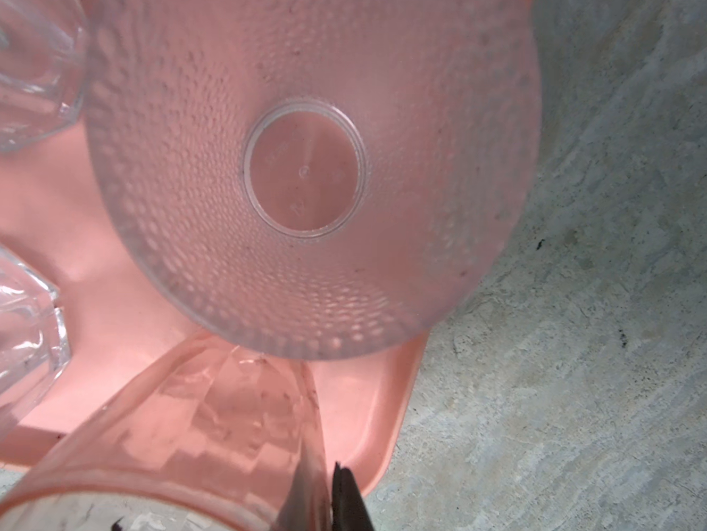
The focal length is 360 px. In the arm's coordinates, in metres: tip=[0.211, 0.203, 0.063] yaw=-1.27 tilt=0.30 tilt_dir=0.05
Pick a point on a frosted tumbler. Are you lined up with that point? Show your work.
Frosted tumbler: pixel (316, 107)
Spot straight below the gripper: (303, 382)
Error right in the image ≈ 0.004 m
Error up in the image ≈ 0.104 m
Image right, in the arm's axes = (cos(yaw), sin(yaw)) = (cos(-1.27), sin(-1.27)) = (0.296, -0.955)
Image up, in the arm's axes = (-sin(yaw), cos(yaw)) = (0.955, 0.296)
Move = error right × image right + error up × image up = 0.004 × (0.296, -0.955) + 0.104 × (0.955, 0.296) = (0.101, 0.027) m
Target = tip + move = (0.211, 0.203) + (0.101, 0.027) = (0.312, 0.230) m
Distance to move = √(0.101² + 0.027²) = 0.105 m
Lined up (within 0.02 m)? 0.105 ≥ 0.02, so no
